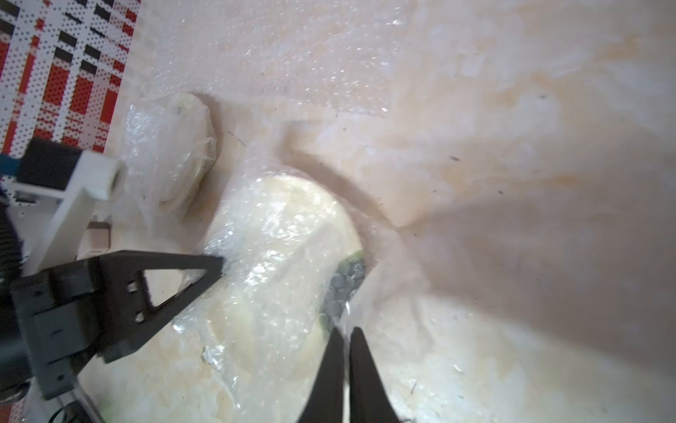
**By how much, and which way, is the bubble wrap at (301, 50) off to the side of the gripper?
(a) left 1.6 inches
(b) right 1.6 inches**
(a) left 1.6 inches

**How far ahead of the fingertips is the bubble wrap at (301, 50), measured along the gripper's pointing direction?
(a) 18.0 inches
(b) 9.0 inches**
(b) 9.0 inches

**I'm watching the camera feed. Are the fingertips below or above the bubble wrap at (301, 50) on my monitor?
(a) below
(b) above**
(a) below

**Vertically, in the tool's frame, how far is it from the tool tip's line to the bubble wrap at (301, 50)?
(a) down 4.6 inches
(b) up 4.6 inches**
(b) up 4.6 inches

